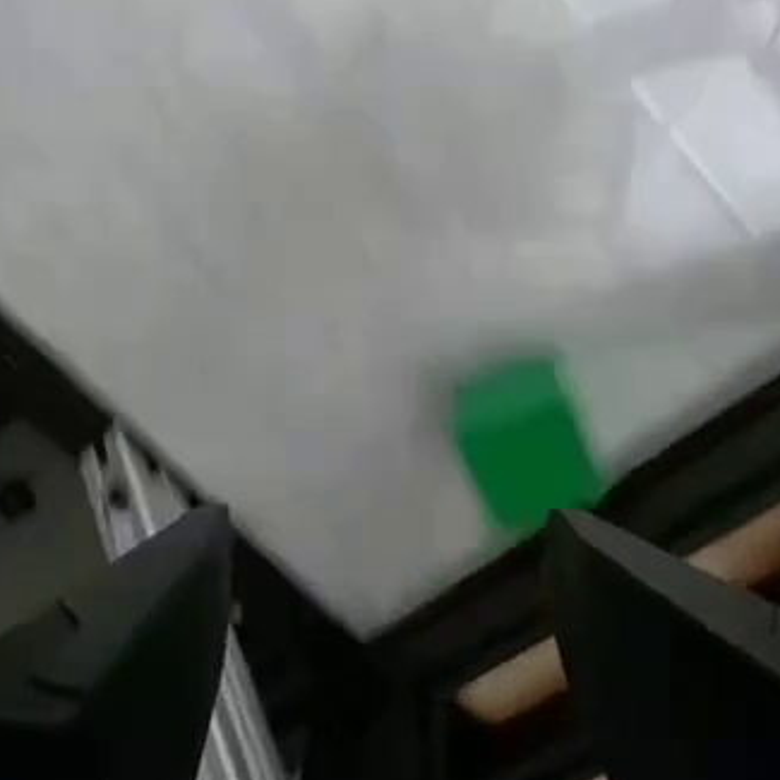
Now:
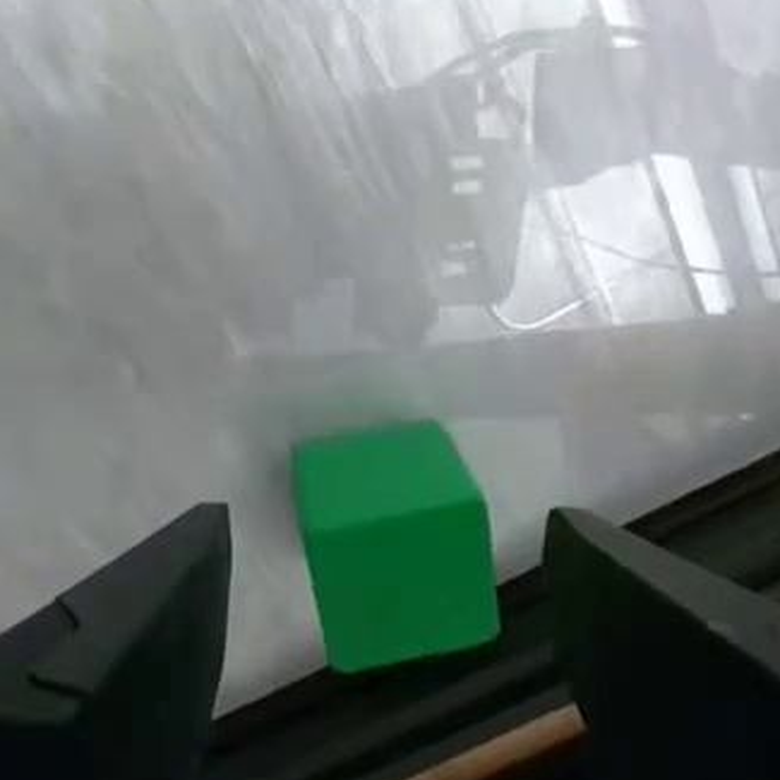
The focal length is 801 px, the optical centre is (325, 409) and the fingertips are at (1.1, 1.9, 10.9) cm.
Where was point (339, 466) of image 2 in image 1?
[483, 405]
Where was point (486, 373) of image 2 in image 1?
[593, 311]
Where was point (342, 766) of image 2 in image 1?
[505, 628]
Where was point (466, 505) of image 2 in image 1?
[566, 437]
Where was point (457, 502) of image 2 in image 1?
[560, 435]
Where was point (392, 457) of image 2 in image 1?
[516, 397]
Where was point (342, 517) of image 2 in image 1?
[488, 448]
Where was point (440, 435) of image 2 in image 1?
[550, 375]
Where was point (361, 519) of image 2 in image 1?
[500, 450]
